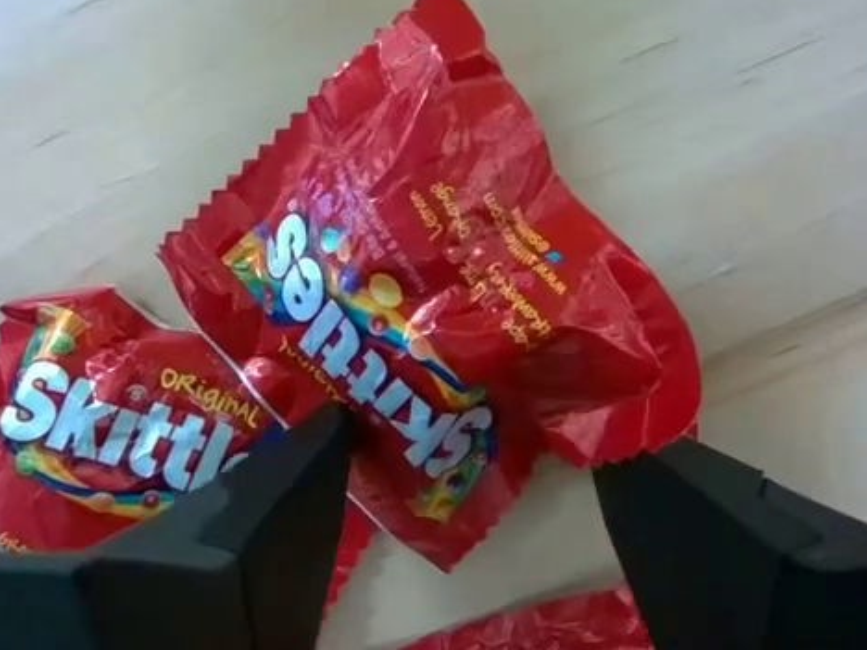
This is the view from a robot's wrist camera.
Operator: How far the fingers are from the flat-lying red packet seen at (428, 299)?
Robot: Roughly 34 millimeters
